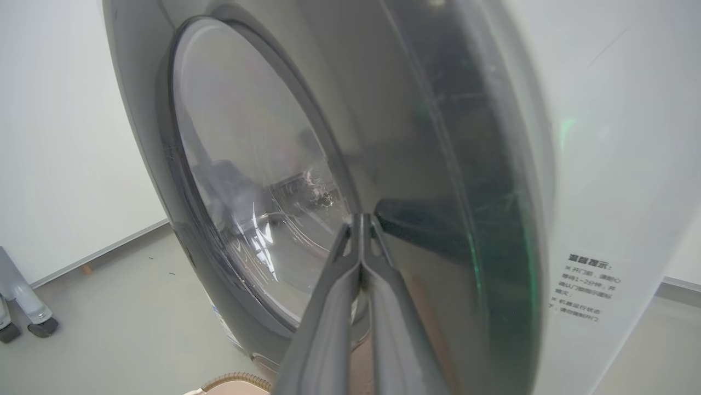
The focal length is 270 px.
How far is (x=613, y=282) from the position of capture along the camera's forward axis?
0.120m

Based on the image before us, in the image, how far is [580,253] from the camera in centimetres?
12.3

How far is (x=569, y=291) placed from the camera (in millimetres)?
132

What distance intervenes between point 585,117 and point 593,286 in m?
0.082

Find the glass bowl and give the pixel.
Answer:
(252,181)

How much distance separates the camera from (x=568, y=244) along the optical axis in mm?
124

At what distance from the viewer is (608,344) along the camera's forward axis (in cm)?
13.2

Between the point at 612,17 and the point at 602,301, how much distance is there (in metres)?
0.124

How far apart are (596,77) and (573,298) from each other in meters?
0.105

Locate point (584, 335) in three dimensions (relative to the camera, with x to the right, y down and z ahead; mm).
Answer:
(124, 73, 137)

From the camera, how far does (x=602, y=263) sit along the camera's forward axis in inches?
4.72

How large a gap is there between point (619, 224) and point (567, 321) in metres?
0.062

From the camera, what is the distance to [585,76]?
9.8 centimetres

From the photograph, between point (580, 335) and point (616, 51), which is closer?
point (616, 51)

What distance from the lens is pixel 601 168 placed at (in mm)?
107

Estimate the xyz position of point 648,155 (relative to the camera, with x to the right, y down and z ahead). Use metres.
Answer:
(0.115, -0.016, 0.097)

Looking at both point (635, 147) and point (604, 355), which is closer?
point (635, 147)

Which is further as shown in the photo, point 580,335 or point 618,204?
point 580,335
